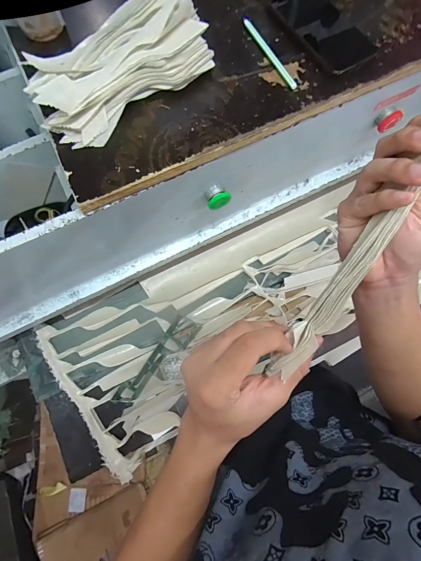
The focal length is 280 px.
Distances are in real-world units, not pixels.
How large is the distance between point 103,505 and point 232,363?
1.789 metres

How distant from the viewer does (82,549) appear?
1.419 metres

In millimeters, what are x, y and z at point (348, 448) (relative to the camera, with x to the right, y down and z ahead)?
(154, 189, 318)

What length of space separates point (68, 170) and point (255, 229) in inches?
16.70

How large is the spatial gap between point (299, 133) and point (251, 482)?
2.346ft

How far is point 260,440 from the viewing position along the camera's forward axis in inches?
14.80

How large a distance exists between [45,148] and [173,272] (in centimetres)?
32.3

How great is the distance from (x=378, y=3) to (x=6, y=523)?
2.295 meters

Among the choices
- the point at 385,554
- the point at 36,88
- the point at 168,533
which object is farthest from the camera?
the point at 36,88

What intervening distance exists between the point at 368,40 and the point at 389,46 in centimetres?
3.1

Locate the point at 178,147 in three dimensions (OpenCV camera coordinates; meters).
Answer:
(-0.040, -0.168, 0.357)

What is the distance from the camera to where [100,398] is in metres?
0.591

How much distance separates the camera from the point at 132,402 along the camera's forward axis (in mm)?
586

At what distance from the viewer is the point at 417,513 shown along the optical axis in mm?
203

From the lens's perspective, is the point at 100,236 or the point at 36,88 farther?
the point at 100,236

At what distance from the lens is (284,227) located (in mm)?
662

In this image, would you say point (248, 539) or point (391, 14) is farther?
point (391, 14)

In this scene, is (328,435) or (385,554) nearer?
(385,554)

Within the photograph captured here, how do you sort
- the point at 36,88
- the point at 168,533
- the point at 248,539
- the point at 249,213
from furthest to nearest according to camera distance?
1. the point at 249,213
2. the point at 36,88
3. the point at 168,533
4. the point at 248,539

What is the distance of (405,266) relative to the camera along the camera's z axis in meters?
0.235

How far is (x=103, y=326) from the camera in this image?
1.998 feet

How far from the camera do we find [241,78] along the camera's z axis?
0.388 metres

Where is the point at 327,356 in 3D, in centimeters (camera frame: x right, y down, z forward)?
(23.8, 15.5, 57.8)
